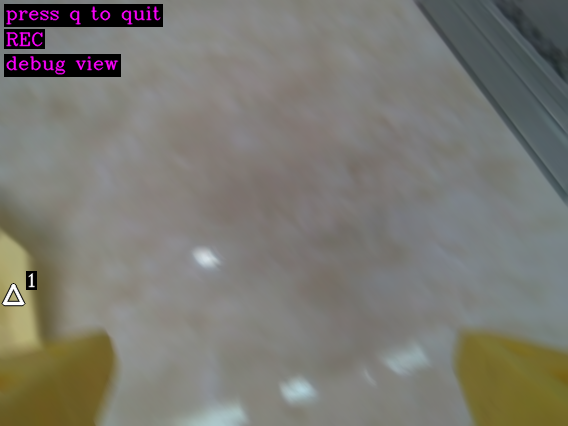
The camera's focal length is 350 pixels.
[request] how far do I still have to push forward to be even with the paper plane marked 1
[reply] The remaining forward travel before the fingers are even with the paper plane marked 1 is 5.0 inches.
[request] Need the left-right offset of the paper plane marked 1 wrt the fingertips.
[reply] The horizontal offset in the image from the tool tip to the paper plane marked 1 is 7.5 inches to the left.
